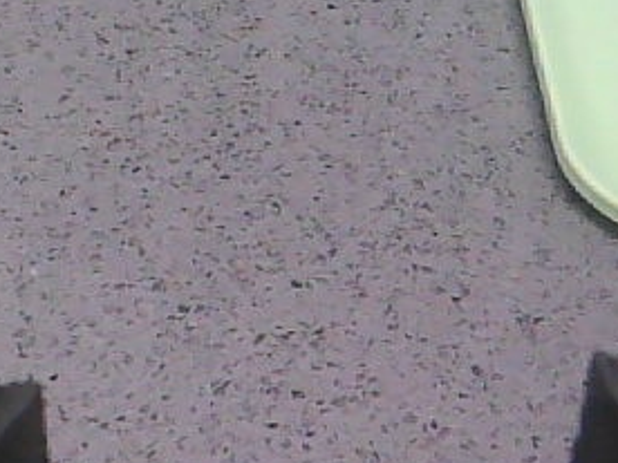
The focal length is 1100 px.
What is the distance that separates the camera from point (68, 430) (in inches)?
10.43

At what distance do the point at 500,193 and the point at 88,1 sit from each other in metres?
0.149

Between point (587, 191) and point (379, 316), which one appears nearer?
point (379, 316)

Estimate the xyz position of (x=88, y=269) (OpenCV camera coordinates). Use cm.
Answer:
(-5.9, 1.0, 29.4)

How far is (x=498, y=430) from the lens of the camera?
0.921 feet

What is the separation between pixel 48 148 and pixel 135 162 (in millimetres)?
25

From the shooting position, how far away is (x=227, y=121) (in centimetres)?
33.5

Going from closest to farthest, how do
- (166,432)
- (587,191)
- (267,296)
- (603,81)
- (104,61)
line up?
(166,432) < (267,296) < (587,191) < (104,61) < (603,81)

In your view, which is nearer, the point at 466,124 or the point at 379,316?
the point at 379,316

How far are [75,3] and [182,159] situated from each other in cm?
7.6

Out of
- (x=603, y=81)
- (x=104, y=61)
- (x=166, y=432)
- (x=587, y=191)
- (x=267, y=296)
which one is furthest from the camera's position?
(x=603, y=81)

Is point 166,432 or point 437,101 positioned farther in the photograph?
point 437,101

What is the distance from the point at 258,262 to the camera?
0.303m

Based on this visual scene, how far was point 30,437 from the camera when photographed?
108 millimetres

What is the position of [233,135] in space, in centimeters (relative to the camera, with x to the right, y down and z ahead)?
(-2.3, -2.9, 33.2)

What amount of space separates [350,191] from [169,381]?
0.272ft

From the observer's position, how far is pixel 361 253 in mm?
310

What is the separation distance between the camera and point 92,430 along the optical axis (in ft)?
0.872

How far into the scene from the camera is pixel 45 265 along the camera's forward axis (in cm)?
29.4

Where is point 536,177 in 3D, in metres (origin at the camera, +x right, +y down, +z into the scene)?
(0.070, -0.017, 0.337)

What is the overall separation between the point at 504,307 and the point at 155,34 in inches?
5.64

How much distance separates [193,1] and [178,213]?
9.3cm

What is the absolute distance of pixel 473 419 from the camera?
0.282 meters
